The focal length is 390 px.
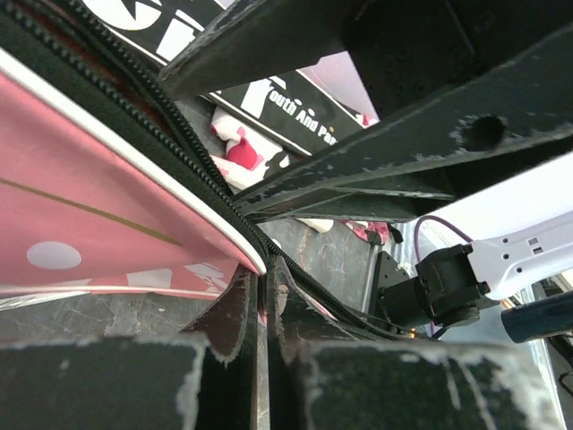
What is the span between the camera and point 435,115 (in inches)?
3.67

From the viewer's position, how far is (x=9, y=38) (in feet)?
0.200

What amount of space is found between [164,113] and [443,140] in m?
0.067

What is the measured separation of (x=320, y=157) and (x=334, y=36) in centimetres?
6.1

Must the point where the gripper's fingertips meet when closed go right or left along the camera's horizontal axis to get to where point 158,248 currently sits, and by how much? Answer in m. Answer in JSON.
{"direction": "left", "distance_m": 0.031}

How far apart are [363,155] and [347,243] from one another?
482mm

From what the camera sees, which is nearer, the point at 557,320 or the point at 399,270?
the point at 399,270

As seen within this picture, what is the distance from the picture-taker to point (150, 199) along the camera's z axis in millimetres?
95

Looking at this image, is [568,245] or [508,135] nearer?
[508,135]

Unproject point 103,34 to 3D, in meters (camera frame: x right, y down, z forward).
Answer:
(-0.037, -0.036, 0.076)

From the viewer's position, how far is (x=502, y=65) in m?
0.085

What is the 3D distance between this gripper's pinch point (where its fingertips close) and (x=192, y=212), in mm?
57

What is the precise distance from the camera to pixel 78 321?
28.1 centimetres

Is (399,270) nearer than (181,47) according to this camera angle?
No

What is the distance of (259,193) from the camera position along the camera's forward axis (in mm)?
113

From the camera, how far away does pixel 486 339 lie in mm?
751

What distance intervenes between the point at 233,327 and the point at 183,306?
284 millimetres

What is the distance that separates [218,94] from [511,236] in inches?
14.96

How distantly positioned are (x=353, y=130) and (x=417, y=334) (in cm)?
31.5

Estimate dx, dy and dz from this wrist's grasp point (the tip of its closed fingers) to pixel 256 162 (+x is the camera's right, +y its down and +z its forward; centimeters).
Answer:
(-2.9, -8.4, 33.5)

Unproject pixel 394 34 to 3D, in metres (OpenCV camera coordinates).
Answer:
(0.037, -0.063, 0.136)

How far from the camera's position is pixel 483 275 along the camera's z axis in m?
0.450

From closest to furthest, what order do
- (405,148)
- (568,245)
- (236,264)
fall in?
1. (405,148)
2. (236,264)
3. (568,245)

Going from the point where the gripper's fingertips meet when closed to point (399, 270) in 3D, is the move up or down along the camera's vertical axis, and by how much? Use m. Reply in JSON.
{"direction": "down", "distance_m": 0.070}

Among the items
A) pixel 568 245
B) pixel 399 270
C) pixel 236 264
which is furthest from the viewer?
pixel 399 270

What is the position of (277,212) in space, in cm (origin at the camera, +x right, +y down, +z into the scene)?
(-0.3, -0.1, 12.9)

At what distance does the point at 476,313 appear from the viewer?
45.9 centimetres
